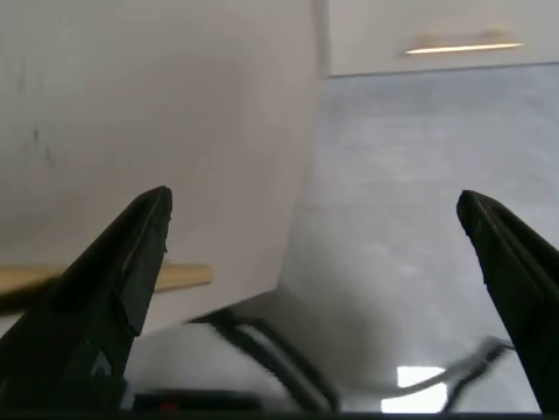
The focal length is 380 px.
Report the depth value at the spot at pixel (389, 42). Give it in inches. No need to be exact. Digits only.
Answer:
24
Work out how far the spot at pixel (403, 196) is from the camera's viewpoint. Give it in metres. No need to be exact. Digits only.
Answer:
0.73
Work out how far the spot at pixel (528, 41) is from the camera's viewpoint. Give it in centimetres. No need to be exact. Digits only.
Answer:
63
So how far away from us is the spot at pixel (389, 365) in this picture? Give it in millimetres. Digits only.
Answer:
703
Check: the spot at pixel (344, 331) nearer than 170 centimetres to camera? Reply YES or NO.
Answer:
YES
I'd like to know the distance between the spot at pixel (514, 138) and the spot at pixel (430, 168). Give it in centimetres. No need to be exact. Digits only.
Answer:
18
